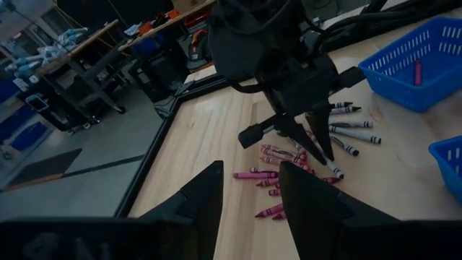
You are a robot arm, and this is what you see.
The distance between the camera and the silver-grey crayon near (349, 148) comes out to 0.339 m.
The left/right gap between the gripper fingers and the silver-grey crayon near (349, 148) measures 0.159 m right.
